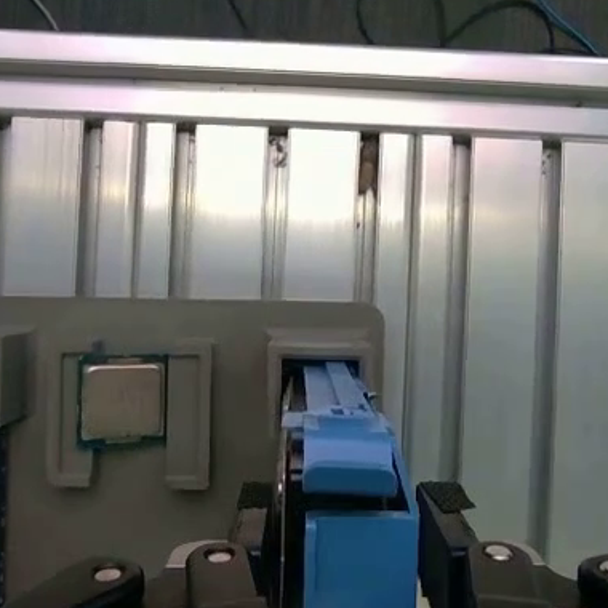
(1) Teleop here, how wide is the small square silver chip so I can set the jaws?
a) 0.7 inches
b) 1.3 inches
c) 2.4 inches
Solution: b)
(2) What's the z-distance of the small square silver chip from the camera?
a) 29.6 inches
b) 10.0 inches
c) 17.2 inches
Solution: b)
